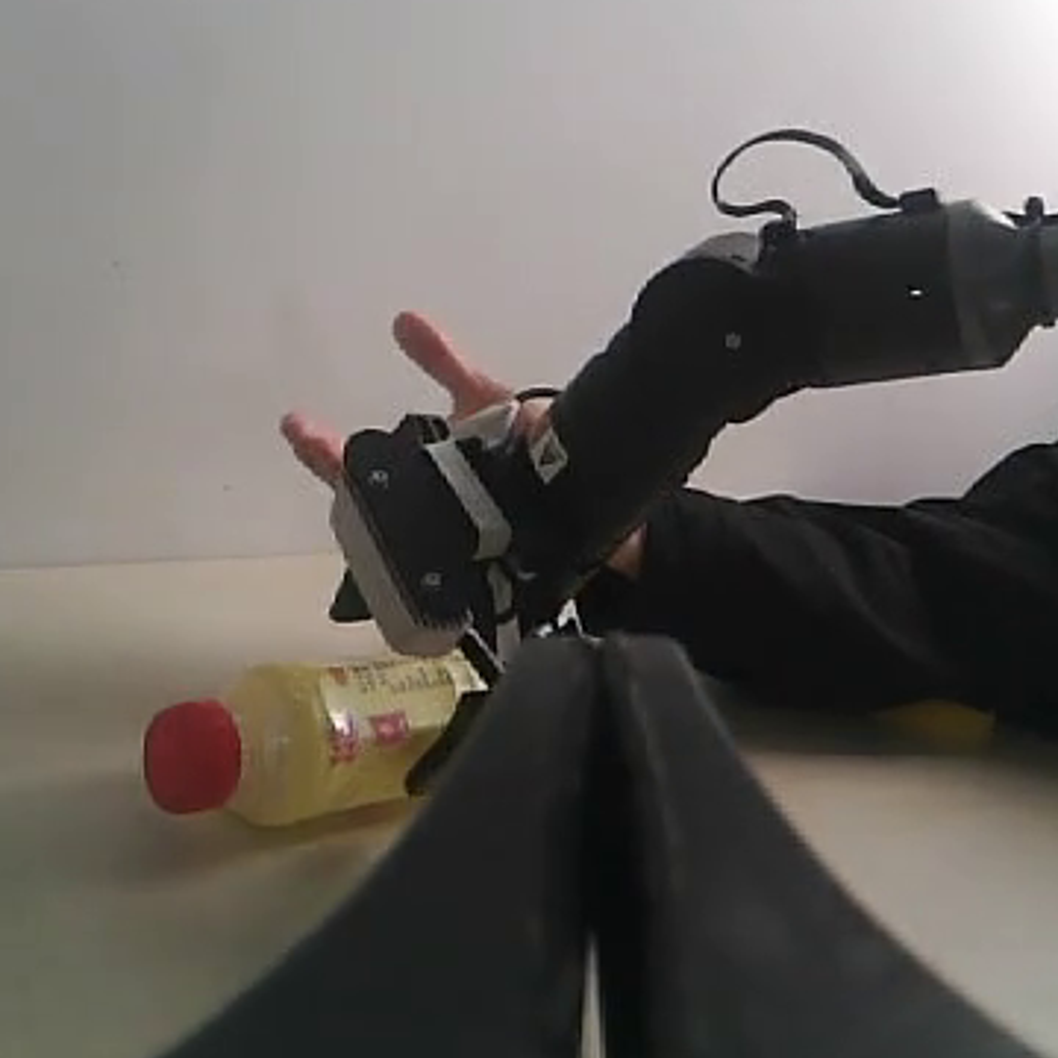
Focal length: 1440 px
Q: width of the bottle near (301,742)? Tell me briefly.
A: Best guess: 56 mm.
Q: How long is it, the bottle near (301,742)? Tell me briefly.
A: Maybe 117 mm.
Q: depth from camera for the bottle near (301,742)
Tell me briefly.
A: Maybe 556 mm.
